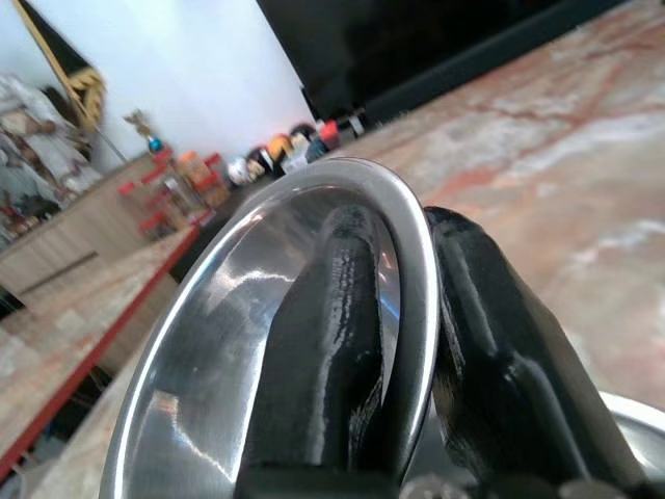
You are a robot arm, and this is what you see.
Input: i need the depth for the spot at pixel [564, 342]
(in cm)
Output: about 6.3 centimetres
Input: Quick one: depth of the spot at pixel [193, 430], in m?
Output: about 0.152 metres
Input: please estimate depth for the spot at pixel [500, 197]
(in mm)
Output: about 371 millimetres
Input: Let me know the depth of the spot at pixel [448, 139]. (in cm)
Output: about 55.2 centimetres
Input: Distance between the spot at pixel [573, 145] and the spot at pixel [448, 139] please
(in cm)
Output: about 19.3 centimetres
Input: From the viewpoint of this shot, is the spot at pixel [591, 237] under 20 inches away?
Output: yes
